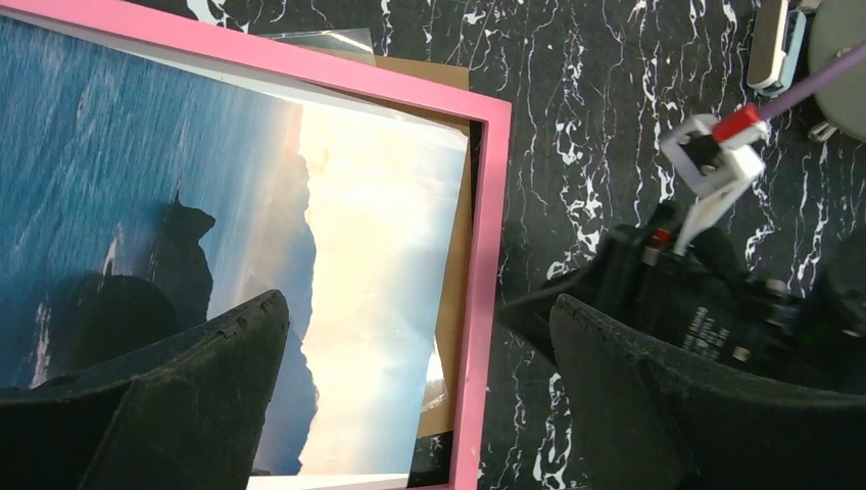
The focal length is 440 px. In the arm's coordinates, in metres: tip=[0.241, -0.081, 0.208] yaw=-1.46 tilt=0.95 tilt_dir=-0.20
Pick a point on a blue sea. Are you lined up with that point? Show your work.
Blue sea: at (125, 130)
Going straight down, the gripper lands at: (319, 275)
Gap right in the picture ≈ -0.123 m
Gap up in the picture ≈ 0.096 m
Picture right, in the arm's axes = (cos(yaw), sin(yaw)) = (cos(-1.46), sin(-1.46)) = (0.111, -0.994)
Picture up, in the arm's axes = (-sin(yaw), cos(yaw)) = (0.994, 0.111)
Move = gap right · picture right + gap up · picture up = -0.123 · (0.111, -0.994) + 0.096 · (0.994, 0.111) = (0.082, 0.133) m
New position = tip + move = (0.241, -0.081) + (0.082, 0.133) = (0.323, 0.052) m
Length of the move = √(0.082² + 0.133²) = 0.156 m
Lined up (within 0.02 m)? 0.156 ≥ 0.02, so no
